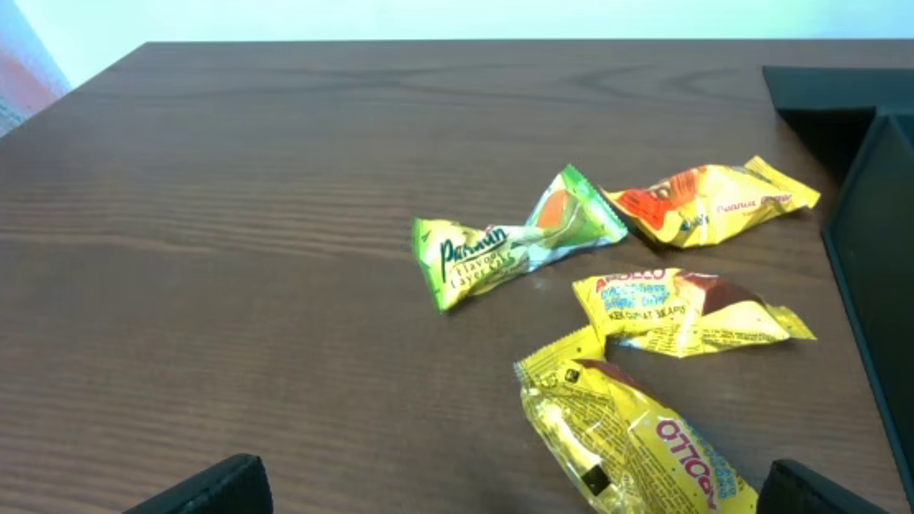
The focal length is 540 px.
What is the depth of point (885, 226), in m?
0.254
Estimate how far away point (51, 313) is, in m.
0.324
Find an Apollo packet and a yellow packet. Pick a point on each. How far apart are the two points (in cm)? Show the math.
Apollo packet: at (672, 312), depth ≈ 26.5 cm
Yellow packet: at (664, 488), depth ≈ 20.0 cm
Difference across the image ≈ 6.8 cm
Depth difference = 26.5 − 20.0 = 6.5 cm
Straight-line distance = √(difference across the image² + depth difference²) = √(6.8² + 6.5²) = 9.4 cm
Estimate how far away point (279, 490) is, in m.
0.237
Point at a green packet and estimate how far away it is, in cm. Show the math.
Location: (470, 257)
Edge pixels: (422, 268), (599, 197)
Apparent size = √((599 − 422)² + (268 − 197)²) = 191 px
Actual size ≈ 11.2 cm
Depth = focal length × actual size / apparent size = 540 × 11.2 / 191 = 31.7 cm
